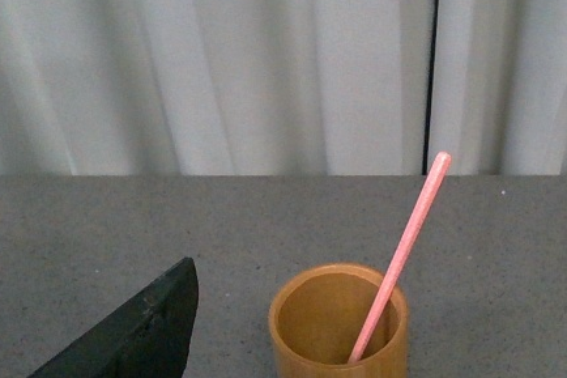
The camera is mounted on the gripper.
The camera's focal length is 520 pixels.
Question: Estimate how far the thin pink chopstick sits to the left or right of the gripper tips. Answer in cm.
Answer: Should be 3.8 cm to the right.

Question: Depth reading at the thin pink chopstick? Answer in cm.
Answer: I'd say 28.8 cm.

